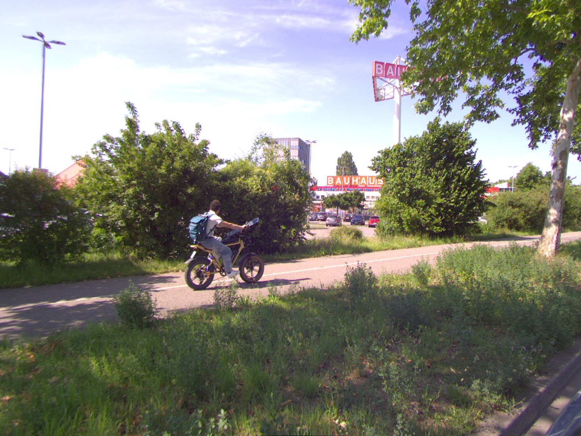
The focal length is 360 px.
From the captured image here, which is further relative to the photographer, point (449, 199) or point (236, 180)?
point (449, 199)

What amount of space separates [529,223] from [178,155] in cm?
2633

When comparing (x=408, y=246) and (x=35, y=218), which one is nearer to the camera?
(x=35, y=218)

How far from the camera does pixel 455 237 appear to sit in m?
18.7

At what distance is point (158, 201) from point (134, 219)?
1.08 meters

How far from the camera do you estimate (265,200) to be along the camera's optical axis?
478 inches

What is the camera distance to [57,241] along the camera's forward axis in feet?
28.6

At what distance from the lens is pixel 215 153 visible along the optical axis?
1111cm

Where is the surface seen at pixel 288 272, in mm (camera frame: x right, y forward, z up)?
(-34, 8653, -1257)

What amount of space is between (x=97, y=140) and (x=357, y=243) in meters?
9.13

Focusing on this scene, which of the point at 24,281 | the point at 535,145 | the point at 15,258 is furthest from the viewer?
the point at 535,145

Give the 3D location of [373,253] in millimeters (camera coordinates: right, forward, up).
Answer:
(2964, 12735, -1216)

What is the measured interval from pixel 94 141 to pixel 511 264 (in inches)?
389

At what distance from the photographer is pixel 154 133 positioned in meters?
10.7

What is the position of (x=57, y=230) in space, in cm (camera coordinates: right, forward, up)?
(-546, 864, -28)

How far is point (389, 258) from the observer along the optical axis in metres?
11.3

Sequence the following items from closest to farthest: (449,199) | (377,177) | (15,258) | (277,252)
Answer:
(15,258) < (277,252) < (449,199) < (377,177)

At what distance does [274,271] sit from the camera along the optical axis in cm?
891

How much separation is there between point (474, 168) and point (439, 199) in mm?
4159

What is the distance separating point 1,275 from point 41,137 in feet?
69.7

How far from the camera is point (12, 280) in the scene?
7.28 metres

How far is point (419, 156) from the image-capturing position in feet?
68.1

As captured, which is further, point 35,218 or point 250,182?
point 250,182
